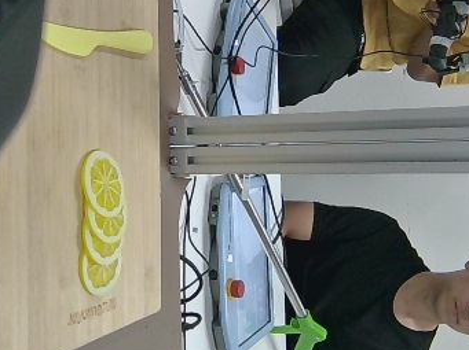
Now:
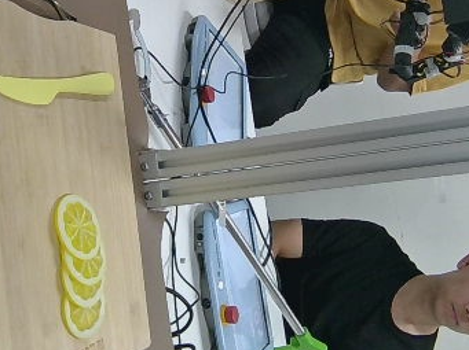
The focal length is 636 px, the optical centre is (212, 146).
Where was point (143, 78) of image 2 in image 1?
[176, 42]
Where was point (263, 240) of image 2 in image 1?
[275, 219]
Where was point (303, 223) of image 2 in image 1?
[315, 206]
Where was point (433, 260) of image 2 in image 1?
[443, 259]
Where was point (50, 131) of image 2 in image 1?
[85, 83]
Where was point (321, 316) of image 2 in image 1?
[322, 301]
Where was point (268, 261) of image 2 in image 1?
[278, 240]
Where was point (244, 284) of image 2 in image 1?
[251, 260]
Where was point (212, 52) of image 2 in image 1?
[247, 24]
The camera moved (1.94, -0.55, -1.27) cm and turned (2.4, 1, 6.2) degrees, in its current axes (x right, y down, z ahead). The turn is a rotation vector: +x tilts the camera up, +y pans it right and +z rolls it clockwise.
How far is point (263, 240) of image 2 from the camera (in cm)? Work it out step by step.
Same point in image 1: (275, 219)
Lens distortion: small
Without the rotation = (275, 219) rotated by (-2.4, -1, -6.2) degrees = (273, 239)
Parallax in x = 273 − 263 = 10 px
Pixels from centre = 273 − 212 = 61 px
Depth = (focal length × move right − pixels from centre × move ahead) / parallax = (636 × 1.94 − 61 × (-1.27)) / 10 = (1233.84 − (-77.47)) / 10 = 1311.31 / 10 = 131.1 cm
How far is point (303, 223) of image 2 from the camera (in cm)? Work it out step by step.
Same point in image 1: (315, 206)
Lens distortion: small
Without the rotation = (315, 206) rotated by (-2.4, -1, -6.2) degrees = (311, 222)
Parallax in x = 311 − 303 = 8 px, too small to triangulate
Depth by eye ≈ 158.9 cm
